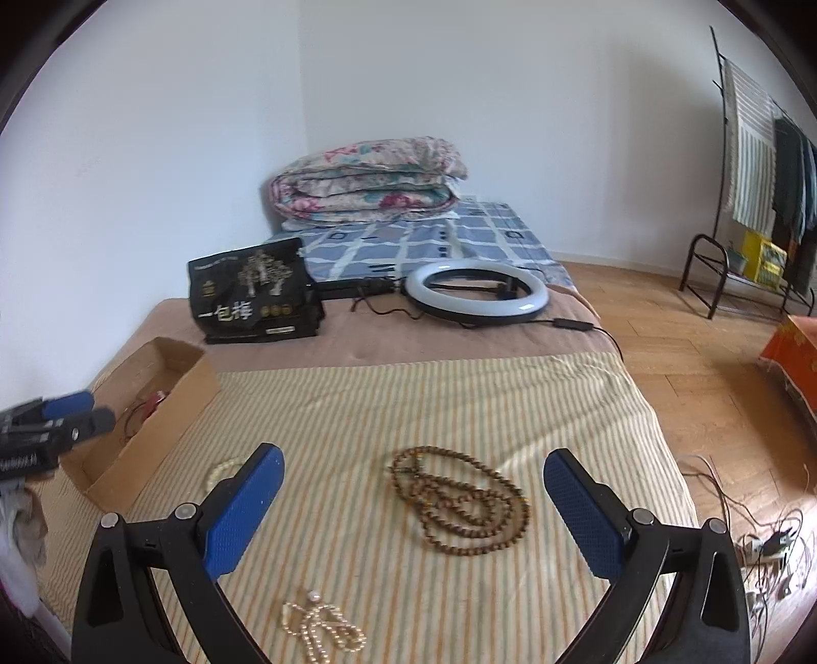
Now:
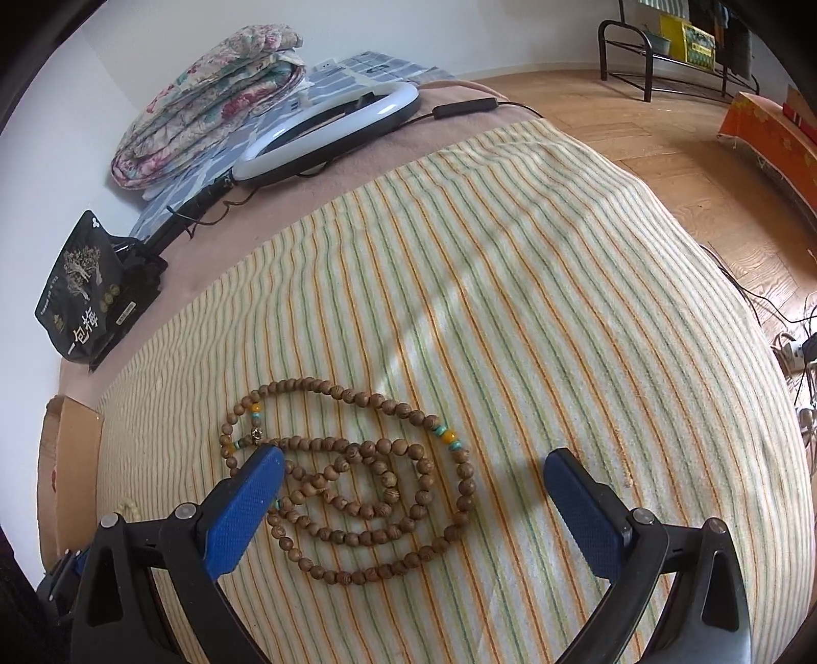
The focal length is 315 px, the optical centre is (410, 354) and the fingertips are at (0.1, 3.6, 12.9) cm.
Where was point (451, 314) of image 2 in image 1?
[537, 451]
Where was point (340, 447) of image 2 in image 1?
[469, 489]
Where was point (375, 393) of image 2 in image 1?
[495, 472]
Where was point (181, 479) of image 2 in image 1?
[333, 473]
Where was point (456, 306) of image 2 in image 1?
[540, 448]
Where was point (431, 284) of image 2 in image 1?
[531, 434]
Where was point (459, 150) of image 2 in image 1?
[562, 360]
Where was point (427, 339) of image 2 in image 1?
[523, 458]
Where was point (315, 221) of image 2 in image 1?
[472, 367]
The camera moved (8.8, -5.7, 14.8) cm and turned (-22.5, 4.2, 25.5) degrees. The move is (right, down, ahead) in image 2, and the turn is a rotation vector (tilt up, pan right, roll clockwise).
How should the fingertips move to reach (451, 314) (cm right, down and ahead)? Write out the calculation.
In image 1: (537, 451)
Lens distortion: too large to triangulate
Estimated depth ≈ 14.8 cm
Right of the camera = (x − centre x) × depth / focal length = (451 − 410) × 14.8 / 315 = 1.9 cm
Down from the camera = (y − centre y) × depth / focal length = (314 − 354) × 14.8 / 315 = -1.9 cm
Offset = (right, down, depth) − fingertips = (1.9, -1.9, 14.8) − (0.1, 3.6, 12.9) = (1.8, -5.5, 1.9) cm
Between the fingers? no
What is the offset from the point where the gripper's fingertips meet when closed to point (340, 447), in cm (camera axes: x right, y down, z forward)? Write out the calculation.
In image 1: (469, 489)
Lens distortion: too large to triangulate
Estimated depth ≈ 13.2 cm
Right of the camera ≈ -3.1 cm
Down from the camera ≈ 4.1 cm
Offset = (right, down, depth) − fingertips = (-3.1, 4.1, 13.2) − (0.1, 3.6, 12.9) = (-3.2, 0.5, 0.3) cm
Between the fingers? maybe
